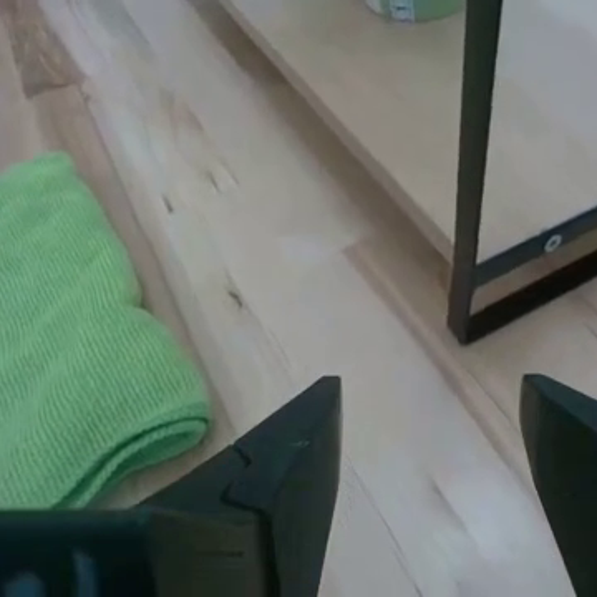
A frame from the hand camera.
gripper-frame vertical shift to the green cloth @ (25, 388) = Down by 43 mm
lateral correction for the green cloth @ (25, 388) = Left
